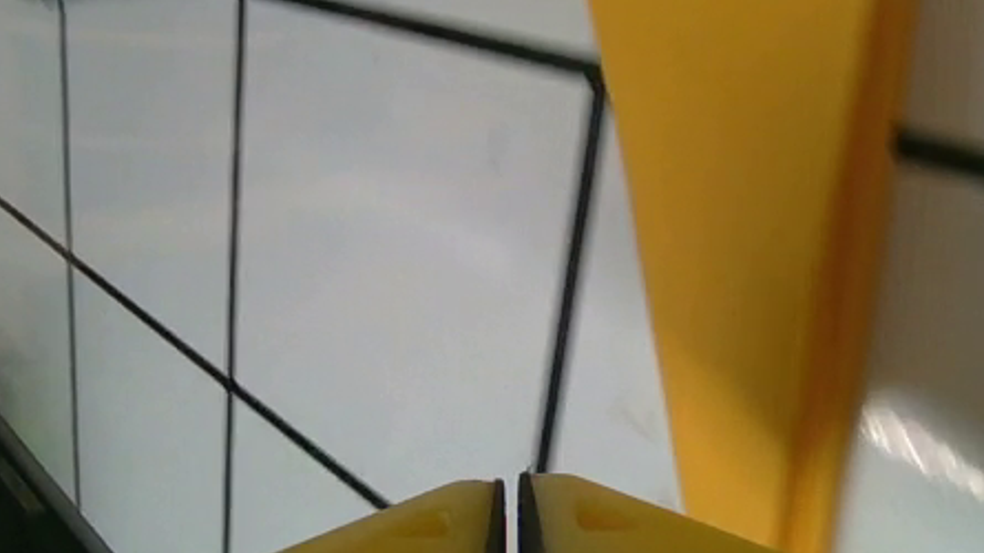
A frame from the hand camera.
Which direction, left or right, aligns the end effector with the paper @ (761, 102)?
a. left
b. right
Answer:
b
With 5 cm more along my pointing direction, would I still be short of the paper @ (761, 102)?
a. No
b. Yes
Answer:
a
